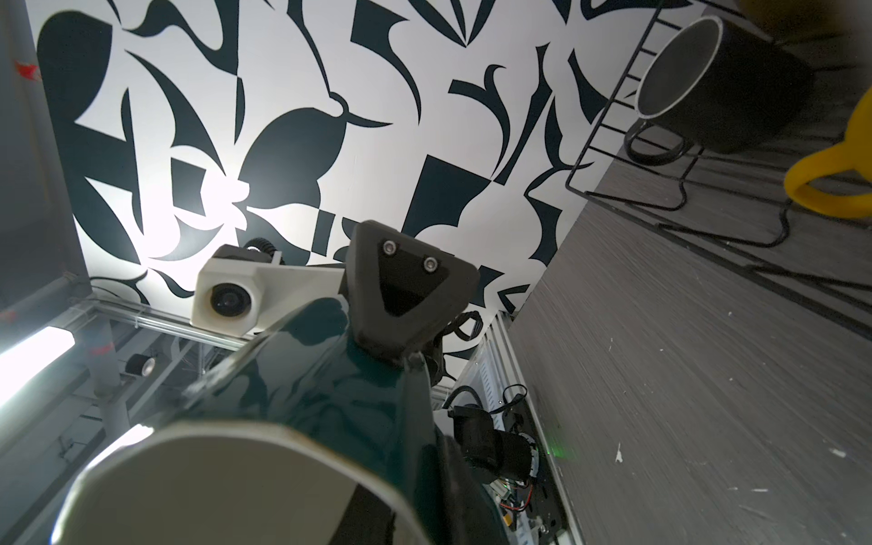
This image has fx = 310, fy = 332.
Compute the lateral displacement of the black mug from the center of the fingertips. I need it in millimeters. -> 242 millimeters to the right
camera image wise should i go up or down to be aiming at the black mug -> up
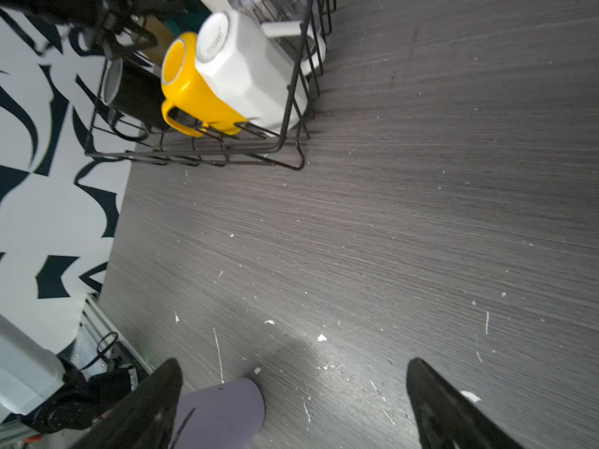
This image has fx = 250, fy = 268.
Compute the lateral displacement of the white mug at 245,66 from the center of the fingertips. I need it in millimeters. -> 50 millimeters to the left
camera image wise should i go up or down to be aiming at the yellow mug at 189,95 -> up
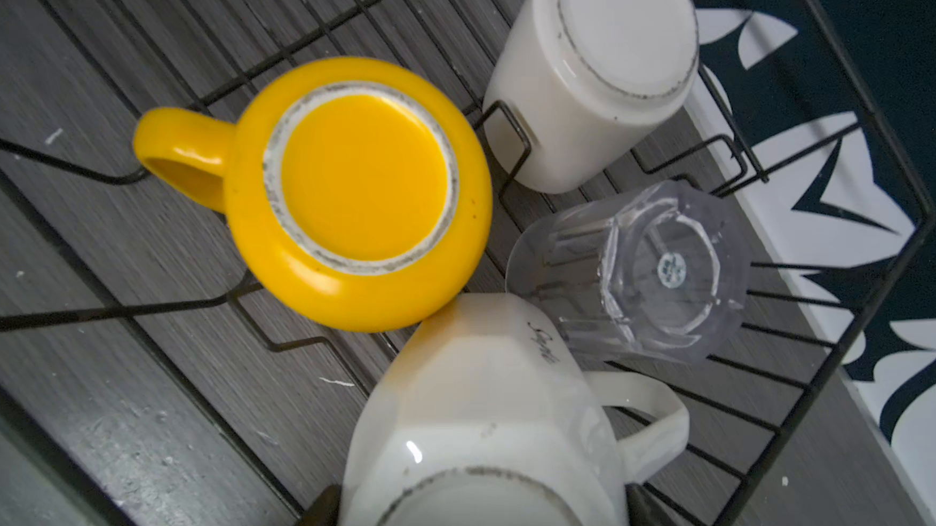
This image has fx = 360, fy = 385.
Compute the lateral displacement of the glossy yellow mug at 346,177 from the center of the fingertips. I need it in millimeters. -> 37 millimeters to the left
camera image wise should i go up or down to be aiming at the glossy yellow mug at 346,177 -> up
